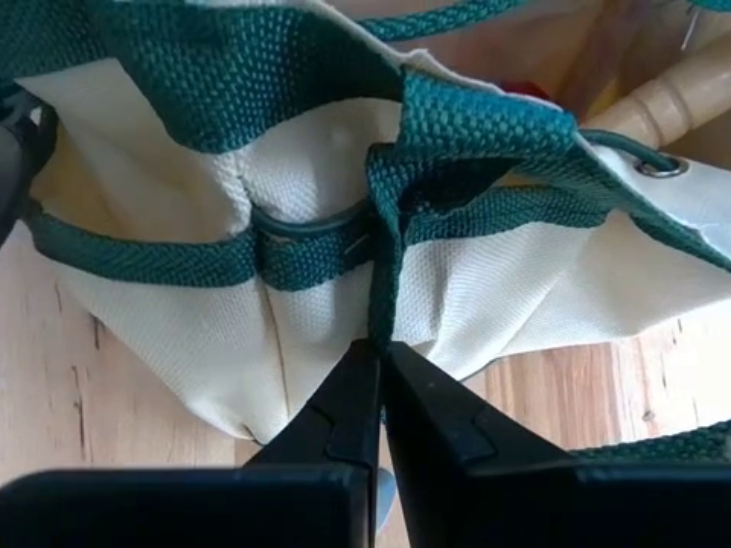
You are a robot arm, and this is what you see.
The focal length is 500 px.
**Checking: how far is pixel (8,413) from pixel (293,423) in centimeters?**
17

**How much more distant than pixel (383,329) is pixel (54,372) in centimeters?**
8

**How far does pixel (673,472) lie from the point of view of this shot in centimeters?**
4

**Based on this photo, what's the distance between pixel (383,329) and pixel (673,472) in centimeters?**
7

**Which one's nearer, pixel (660,335) or pixel (8,413)?**
pixel (8,413)

**How far does the camera sit from pixel (293,423) in centimeters?**
7

